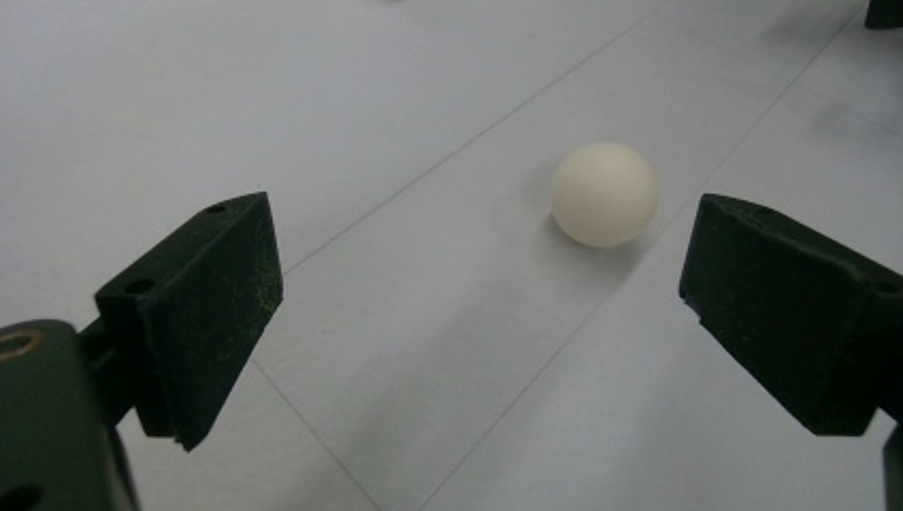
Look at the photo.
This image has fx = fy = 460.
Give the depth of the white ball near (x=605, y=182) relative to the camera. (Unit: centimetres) 16.4
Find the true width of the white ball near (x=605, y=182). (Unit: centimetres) 3.6
